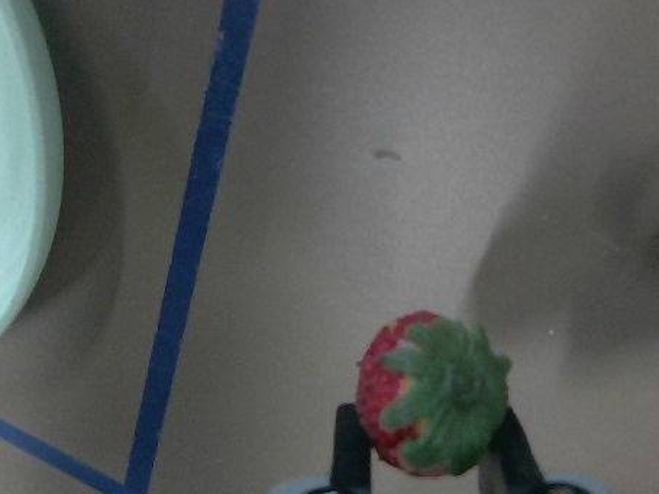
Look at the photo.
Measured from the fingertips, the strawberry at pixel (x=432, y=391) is 3.4 centimeters away.
